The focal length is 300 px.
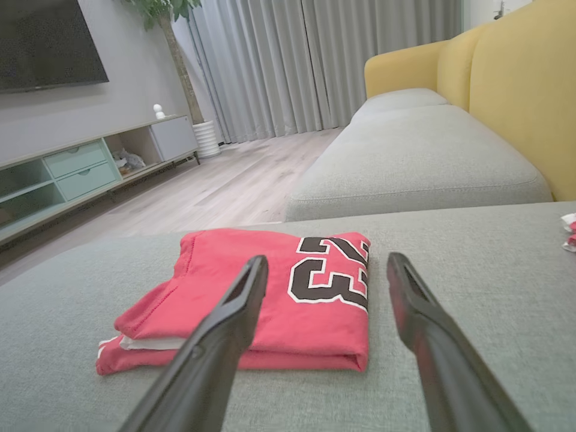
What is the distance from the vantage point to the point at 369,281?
0.263 metres

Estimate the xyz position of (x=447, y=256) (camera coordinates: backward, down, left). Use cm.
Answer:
(-27.2, 3.9, -15.7)

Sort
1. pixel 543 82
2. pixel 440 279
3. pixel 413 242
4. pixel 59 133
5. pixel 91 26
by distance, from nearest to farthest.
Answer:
pixel 440 279
pixel 413 242
pixel 543 82
pixel 59 133
pixel 91 26

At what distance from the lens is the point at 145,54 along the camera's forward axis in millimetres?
3031

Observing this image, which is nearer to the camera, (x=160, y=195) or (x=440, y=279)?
(x=440, y=279)

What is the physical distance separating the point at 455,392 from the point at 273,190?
1843 millimetres

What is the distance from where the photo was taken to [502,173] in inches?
20.71

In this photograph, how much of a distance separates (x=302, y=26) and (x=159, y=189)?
7.607ft

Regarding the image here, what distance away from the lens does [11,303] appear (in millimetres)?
422

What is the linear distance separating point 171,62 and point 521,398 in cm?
384.8

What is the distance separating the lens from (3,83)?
191.6 centimetres

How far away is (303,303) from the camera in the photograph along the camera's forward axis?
21.9cm

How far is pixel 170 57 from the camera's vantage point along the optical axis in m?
3.326

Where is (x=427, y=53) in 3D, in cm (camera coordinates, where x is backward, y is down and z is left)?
(-229.3, -128.6, -109.7)

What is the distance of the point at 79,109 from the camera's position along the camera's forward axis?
95.01 inches

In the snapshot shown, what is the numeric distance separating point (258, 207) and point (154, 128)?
1.572 meters

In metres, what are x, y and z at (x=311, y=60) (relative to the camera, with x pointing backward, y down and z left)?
(-3.425, -1.730, -0.274)

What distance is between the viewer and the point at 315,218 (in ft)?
2.104

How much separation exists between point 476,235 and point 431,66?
2510 millimetres

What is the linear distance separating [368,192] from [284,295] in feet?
1.390

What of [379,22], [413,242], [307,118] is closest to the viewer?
[413,242]

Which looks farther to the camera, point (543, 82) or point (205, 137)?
point (205, 137)

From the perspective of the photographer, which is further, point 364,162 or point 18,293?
point 364,162
